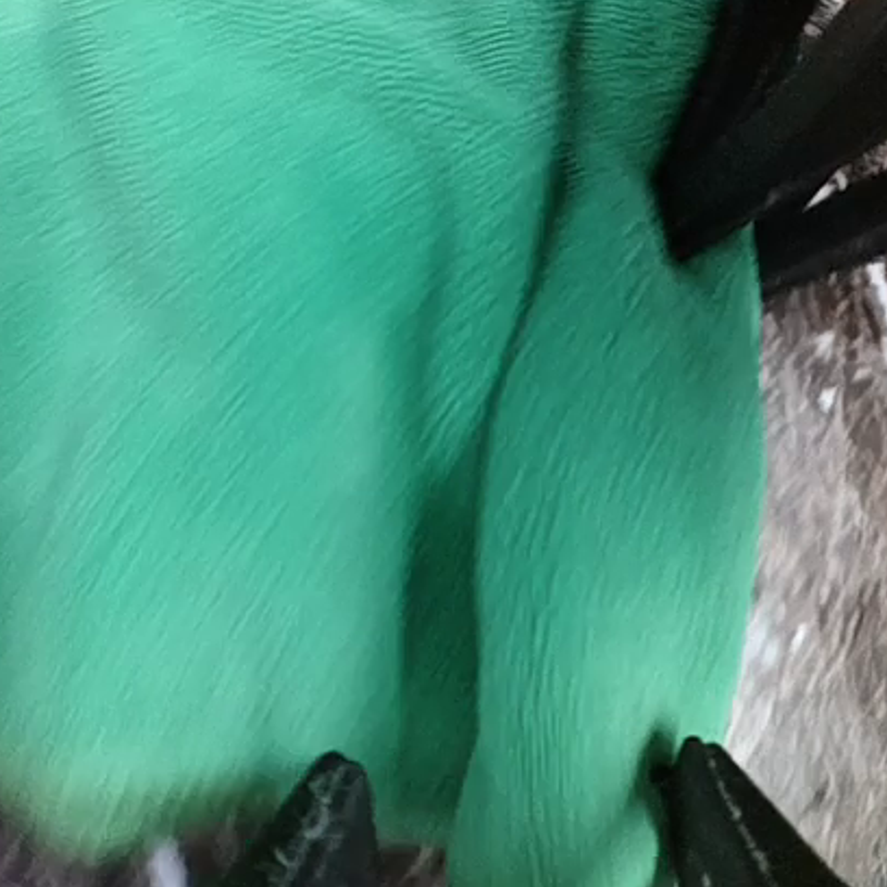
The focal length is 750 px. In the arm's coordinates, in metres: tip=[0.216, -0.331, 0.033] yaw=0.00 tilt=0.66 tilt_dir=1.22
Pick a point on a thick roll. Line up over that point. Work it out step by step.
Thick roll: pixel (611, 518)
Going straight down, the gripper lands at: (523, 784)
Gap right in the picture ≈ 0.011 m
Gap up in the picture ≈ 0.037 m
Picture right, in the arm's axes = (cos(yaw), sin(yaw)) = (cos(0.00), sin(0.00)) = (1.000, 0.000)
Picture up, in the arm's axes = (-sin(yaw), cos(yaw)) = (0.000, 1.000)
Move = gap right · picture right + gap up · picture up = 0.011 · (1.000, 0.000) + 0.037 · (0.000, 1.000) = (0.011, 0.037) m
Target = tip + move = (0.216, -0.331) + (0.011, 0.037) = (0.227, -0.294) m
Length of the move = √(0.011² + 0.037²) = 0.039 m
Already lined up (within 0.02 m)? 0.039 ≥ 0.02, so no
